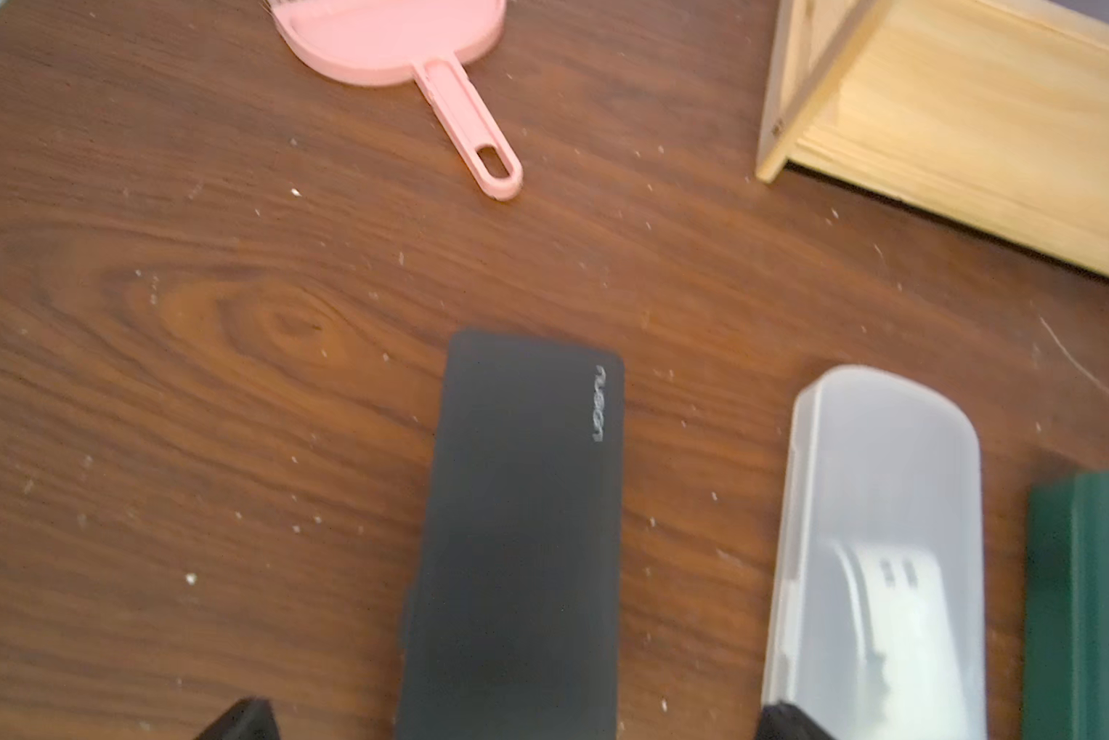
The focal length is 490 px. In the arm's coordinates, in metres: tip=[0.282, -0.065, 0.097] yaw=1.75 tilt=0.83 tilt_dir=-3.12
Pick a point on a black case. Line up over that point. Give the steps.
Black case: at (511, 629)
Going straight down, the gripper lands at: (487, 674)
Error right in the image ~ 0.008 m
Error up in the image ~ 0.012 m
Image right, in the arm's axes = (cos(yaw), sin(yaw)) = (cos(1.75), sin(1.75)) = (-0.178, 0.984)
Image up, in the arm's axes = (-sin(yaw), cos(yaw)) = (-0.984, -0.178)
Move = error right * image right + error up * image up = 0.008 * (-0.178, 0.984) + 0.012 * (-0.984, -0.178) = (-0.013, 0.006) m
Target = tip + move = (0.282, -0.065) + (-0.013, 0.006) = (0.269, -0.059) m
Distance to move = sqrt((-0.013)**2 + 0.006**2) = 0.014 m
Lined up to begin with (within 0.02 m)? 0.014 < 0.02, so yes
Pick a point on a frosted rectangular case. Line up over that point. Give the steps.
Frosted rectangular case: at (874, 650)
Going straight down, the gripper lands at: (487, 674)
Error right in the image ~ 0.143 m
Error up in the image ~ 0.004 m
Image right, in the arm's axes = (cos(yaw), sin(yaw)) = (cos(1.75), sin(1.75)) = (-0.178, 0.984)
Image up, in the arm's axes = (-sin(yaw), cos(yaw)) = (-0.984, -0.178)
Move = error right * image right + error up * image up = 0.143 * (-0.178, 0.984) + 0.004 * (-0.984, -0.178) = (-0.029, 0.140) m
Target = tip + move = (0.282, -0.065) + (-0.029, 0.140) = (0.253, 0.075) m
Distance to move = sqrt((-0.029)**2 + 0.140**2) = 0.143 m
Lined up to begin with (within 0.02 m)? 0.143 >= 0.02, so no
